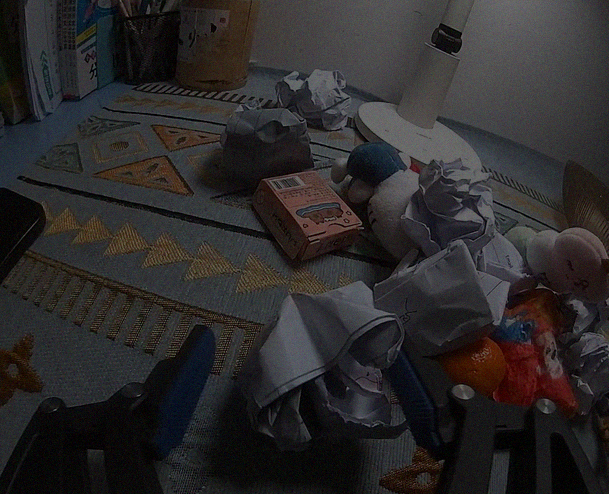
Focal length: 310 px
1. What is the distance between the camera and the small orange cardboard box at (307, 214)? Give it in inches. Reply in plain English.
Along the camera's viewing axis, the small orange cardboard box at (307, 214) is 6.7 inches out.
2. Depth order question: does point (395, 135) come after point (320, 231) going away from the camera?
Yes
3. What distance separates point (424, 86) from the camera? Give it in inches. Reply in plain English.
The z-distance from the camera to point (424, 86) is 11.7 inches.
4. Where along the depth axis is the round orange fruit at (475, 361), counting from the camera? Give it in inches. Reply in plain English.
In this image, the depth of the round orange fruit at (475, 361) is roughly 4.3 inches.
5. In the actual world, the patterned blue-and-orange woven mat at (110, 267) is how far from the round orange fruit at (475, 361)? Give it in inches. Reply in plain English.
The direct distance between the patterned blue-and-orange woven mat at (110, 267) and the round orange fruit at (475, 361) works out to 7.3 inches.
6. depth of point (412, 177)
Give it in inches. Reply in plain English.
In this image, the depth of point (412, 177) is roughly 7.2 inches.
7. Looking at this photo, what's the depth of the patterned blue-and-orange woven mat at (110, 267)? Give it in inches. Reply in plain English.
Measured from the camera, the patterned blue-and-orange woven mat at (110, 267) is 5.6 inches away.
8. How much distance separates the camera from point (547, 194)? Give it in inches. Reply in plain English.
The distance between the lens and point (547, 194) is 14.4 inches.
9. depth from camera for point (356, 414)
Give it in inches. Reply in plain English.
From the lens, point (356, 414) is about 3.2 inches away.
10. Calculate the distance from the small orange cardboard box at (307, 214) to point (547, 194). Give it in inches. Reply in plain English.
The direct distance between the small orange cardboard box at (307, 214) and point (547, 194) works out to 17.0 inches.
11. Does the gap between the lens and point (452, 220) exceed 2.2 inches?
Yes
